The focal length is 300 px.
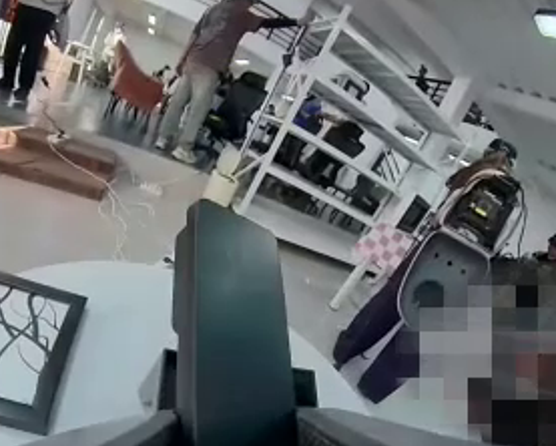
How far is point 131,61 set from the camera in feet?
9.833

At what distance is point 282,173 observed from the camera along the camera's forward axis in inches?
97.90

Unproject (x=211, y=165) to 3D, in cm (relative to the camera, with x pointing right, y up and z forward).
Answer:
(-68.5, 61.3, 313.4)

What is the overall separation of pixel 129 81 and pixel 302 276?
281.7 centimetres

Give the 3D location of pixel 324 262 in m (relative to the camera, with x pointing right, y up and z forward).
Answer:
(0.509, -0.421, 3.294)

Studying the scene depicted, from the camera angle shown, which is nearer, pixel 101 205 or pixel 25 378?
pixel 25 378

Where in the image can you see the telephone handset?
(237, 322)

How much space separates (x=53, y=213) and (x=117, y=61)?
2.321 m

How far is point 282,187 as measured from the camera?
4163mm

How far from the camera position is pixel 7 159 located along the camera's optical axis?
1.554 metres

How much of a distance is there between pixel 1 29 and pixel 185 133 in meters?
3.618

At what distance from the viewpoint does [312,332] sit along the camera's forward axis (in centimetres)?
187.7

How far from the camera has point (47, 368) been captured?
0.182 metres

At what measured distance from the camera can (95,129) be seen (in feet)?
8.117

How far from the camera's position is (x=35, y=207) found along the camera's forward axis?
4.722ft

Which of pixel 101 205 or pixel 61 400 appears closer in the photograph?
pixel 61 400

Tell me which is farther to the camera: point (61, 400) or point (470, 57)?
point (470, 57)

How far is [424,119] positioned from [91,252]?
11.134ft
